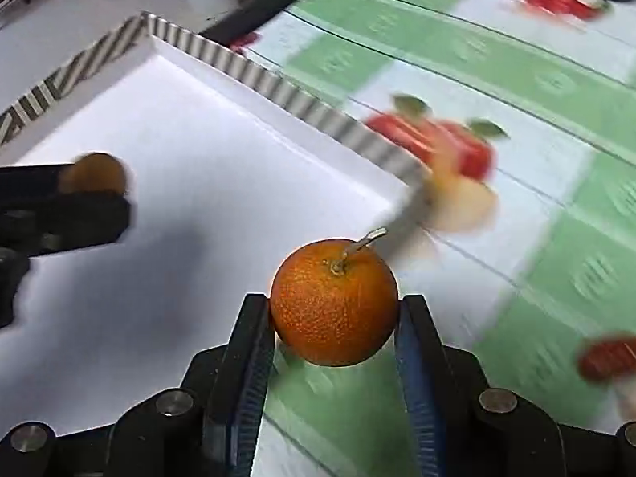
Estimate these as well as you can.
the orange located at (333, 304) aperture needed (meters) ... 0.03
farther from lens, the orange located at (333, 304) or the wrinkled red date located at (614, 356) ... wrinkled red date
